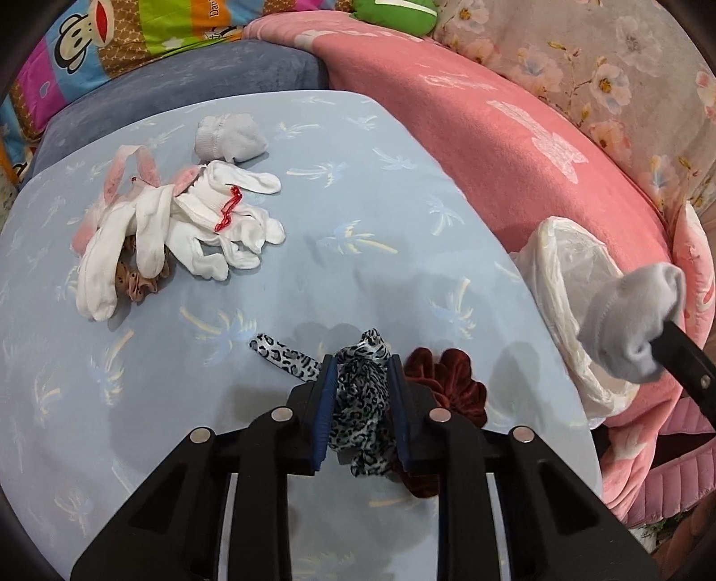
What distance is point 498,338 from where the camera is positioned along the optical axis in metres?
0.189

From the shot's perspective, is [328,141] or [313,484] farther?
[328,141]

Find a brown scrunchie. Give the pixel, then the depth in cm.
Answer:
[139, 282], 13.3 cm

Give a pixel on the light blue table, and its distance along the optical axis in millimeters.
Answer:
(403, 215), 226 millimeters

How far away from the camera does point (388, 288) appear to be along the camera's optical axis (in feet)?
0.617

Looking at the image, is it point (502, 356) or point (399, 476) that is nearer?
point (399, 476)

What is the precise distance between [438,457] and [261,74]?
0.658 m

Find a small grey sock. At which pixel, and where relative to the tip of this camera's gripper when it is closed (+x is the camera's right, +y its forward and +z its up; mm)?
(228, 136), offset (-110, 48, 162)

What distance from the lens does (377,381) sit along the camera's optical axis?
12.7 centimetres

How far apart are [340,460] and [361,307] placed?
0.095 meters

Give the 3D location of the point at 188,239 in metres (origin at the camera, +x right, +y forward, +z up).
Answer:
(-0.117, 0.154, 0.036)

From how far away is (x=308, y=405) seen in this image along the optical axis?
8.4 cm

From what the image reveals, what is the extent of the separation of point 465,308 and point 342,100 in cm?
32.9

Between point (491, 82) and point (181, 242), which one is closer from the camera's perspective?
point (181, 242)

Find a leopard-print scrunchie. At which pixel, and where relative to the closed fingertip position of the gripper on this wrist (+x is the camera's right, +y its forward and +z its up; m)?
[360, 393], offset (-0.001, -0.003, -0.014)

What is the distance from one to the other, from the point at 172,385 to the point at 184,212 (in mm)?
115

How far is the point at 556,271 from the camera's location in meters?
0.211

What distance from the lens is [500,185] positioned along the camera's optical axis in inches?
14.35

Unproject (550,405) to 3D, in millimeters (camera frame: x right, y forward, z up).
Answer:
(150, 171, -91)

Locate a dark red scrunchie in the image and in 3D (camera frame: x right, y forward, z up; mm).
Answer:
(448, 380), at (47, 144, -49)

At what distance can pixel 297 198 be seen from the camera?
0.210 metres

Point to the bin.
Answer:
(564, 277)

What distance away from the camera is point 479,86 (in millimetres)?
431
